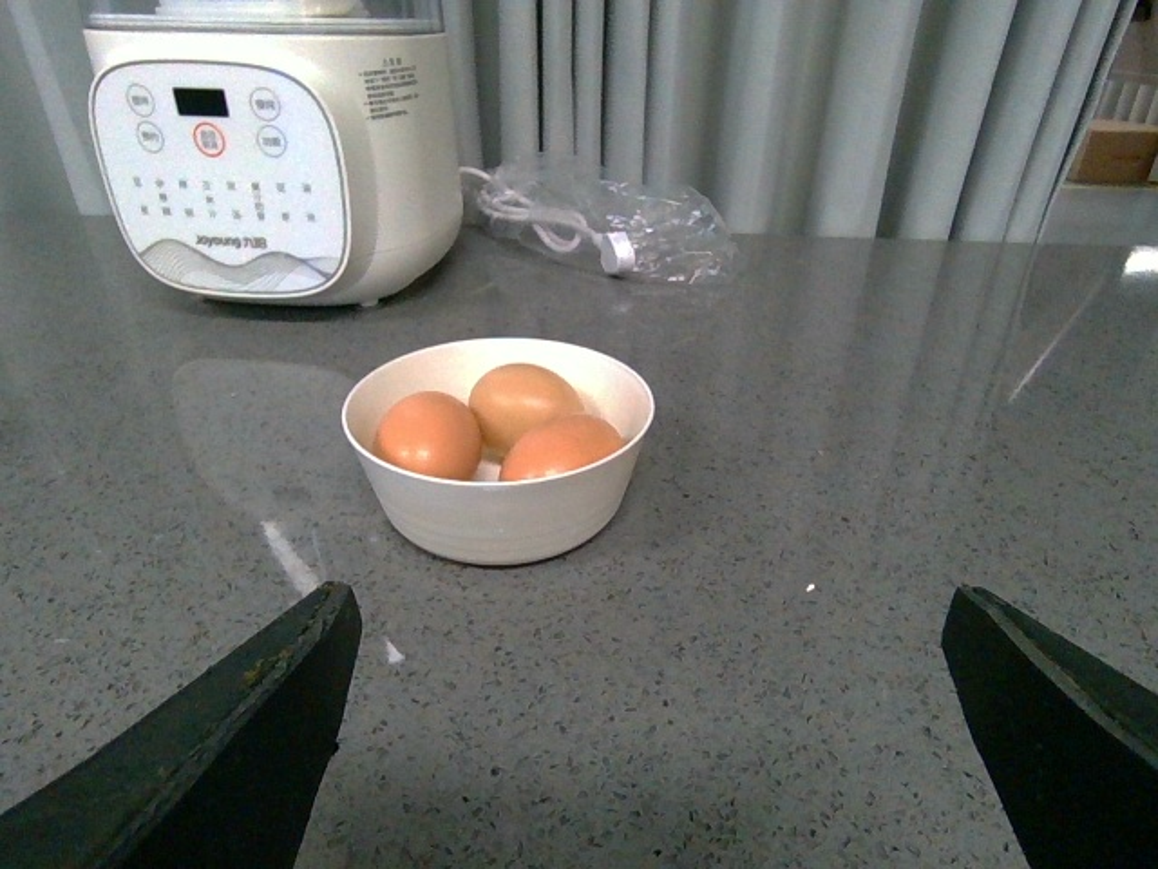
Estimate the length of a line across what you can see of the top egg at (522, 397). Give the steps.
True size ≈ 4.0 cm
Edge pixels: (478, 423), (562, 376)
Apparent size = √((562 - 478)² + (423 - 376)²) = 96 px
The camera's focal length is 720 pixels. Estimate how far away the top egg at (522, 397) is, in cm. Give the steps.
Distance from the camera = focal length · true size / apparent size = 720 · 4.0 / 96 = 30.0 cm
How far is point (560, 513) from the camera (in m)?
0.248
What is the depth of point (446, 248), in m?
0.540
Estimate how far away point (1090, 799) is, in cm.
7.4
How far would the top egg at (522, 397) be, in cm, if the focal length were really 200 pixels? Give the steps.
Distance from the camera = focal length · true size / apparent size = 200 · 4.0 / 96 = 8.3 cm
